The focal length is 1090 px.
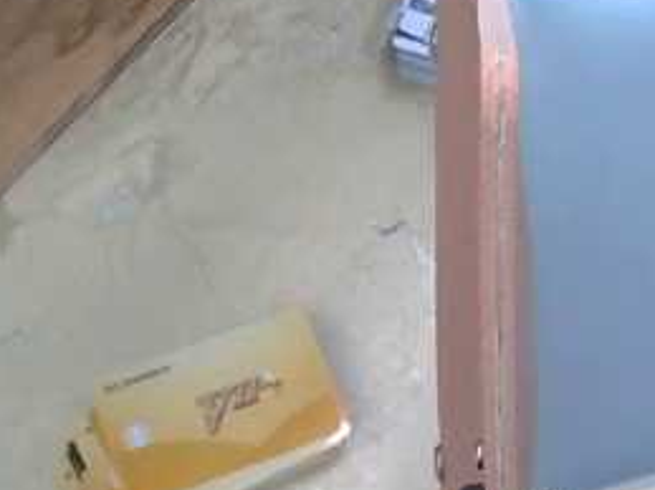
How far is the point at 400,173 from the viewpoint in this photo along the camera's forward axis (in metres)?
0.51

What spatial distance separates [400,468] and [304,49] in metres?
0.20

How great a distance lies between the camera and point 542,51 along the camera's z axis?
6.30 inches

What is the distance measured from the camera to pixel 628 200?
0.565 feet

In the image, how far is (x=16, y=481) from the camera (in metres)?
0.46

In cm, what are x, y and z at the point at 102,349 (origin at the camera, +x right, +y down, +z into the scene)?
(-8.9, 4.4, 47.5)

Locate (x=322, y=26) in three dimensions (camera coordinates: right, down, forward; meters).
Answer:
(0.001, -0.102, 0.535)

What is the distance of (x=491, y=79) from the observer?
0.431 ft

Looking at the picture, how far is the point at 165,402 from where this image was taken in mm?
437

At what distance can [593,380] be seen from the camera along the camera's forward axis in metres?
0.18

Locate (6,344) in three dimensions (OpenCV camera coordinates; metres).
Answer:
(-0.125, 0.042, 0.475)

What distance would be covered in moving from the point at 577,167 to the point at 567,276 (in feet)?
0.06

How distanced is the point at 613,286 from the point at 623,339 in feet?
0.04

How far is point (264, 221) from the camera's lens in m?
0.50

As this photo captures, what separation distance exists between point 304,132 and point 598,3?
35.5 centimetres

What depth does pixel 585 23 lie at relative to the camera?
16.3cm
